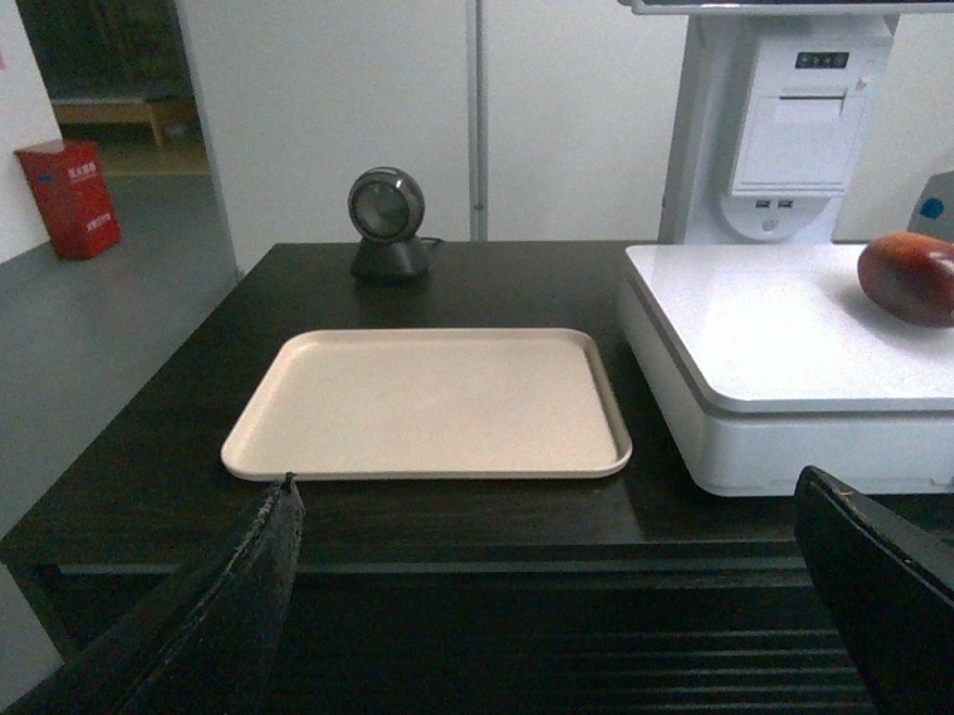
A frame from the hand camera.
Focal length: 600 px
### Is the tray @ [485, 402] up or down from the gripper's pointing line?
For pointing at the tray @ [485, 402], the required vertical shift in the gripper's frame is down.

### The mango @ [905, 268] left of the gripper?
no

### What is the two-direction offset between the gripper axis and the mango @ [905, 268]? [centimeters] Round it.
Move 29 cm to the right and 8 cm down.

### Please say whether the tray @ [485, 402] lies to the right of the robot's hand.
no

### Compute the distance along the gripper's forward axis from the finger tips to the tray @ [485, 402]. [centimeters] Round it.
Estimated 35 cm.

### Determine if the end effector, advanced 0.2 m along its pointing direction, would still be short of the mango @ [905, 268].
yes

